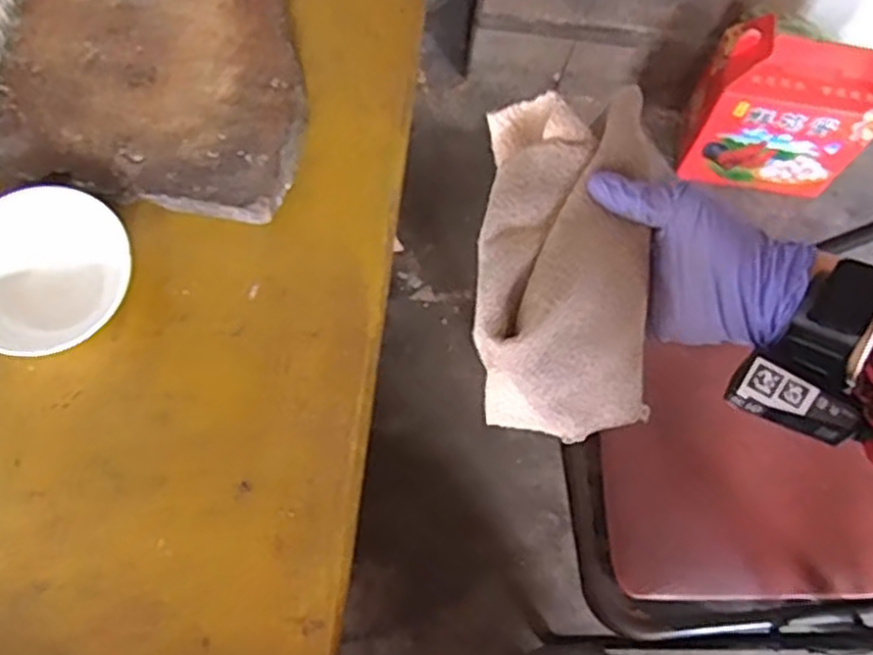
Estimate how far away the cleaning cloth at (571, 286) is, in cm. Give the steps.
Endpoints: (557, 93), (530, 433)
True span ≈ 21.2 cm
Span in the image = √((557 − 530)² + (433 − 93)²) = 341 px
Focal length ≈ 750 px
Distance from the camera = focal length × true span ÷ span in the image = 750 × 21.2 ÷ 341 = 46.6 cm
